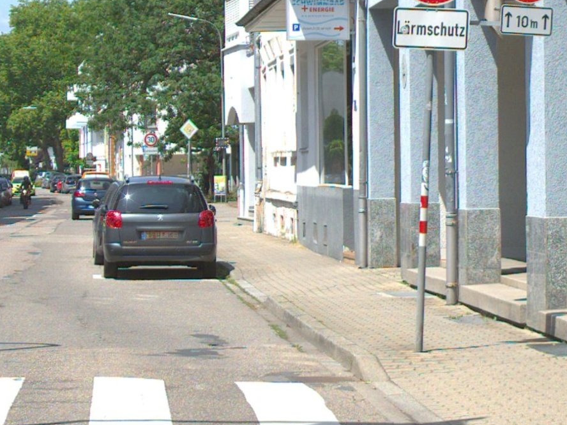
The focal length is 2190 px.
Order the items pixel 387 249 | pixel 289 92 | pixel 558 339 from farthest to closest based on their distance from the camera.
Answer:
pixel 289 92 > pixel 387 249 > pixel 558 339

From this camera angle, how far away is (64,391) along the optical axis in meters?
15.2

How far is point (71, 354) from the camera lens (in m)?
18.2

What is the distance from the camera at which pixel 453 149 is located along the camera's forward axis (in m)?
26.9

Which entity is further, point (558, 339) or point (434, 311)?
point (434, 311)

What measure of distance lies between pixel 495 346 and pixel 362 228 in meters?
15.0

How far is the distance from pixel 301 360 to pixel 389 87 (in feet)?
42.1

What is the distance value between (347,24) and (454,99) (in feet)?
16.2

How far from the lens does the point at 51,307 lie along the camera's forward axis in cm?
2478

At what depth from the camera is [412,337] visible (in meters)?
19.1

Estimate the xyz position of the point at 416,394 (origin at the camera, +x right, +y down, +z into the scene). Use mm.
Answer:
(936, 1276, 15427)

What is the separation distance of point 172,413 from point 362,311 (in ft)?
30.4

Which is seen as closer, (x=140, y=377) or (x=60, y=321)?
(x=140, y=377)

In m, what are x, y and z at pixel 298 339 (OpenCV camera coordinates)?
(0.14, 1.19, 20.67)

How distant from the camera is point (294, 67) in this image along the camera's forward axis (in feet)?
155

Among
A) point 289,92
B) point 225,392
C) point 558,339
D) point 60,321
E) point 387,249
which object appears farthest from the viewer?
point 289,92

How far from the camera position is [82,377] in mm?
16328

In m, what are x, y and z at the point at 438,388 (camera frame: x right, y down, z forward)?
(1.11, 1.26, 15.74)

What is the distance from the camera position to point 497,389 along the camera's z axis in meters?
15.4

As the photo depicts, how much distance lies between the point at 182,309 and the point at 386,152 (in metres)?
6.73

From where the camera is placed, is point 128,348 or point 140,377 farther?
point 128,348

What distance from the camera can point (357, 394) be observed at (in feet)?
50.8

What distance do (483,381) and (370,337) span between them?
349 cm
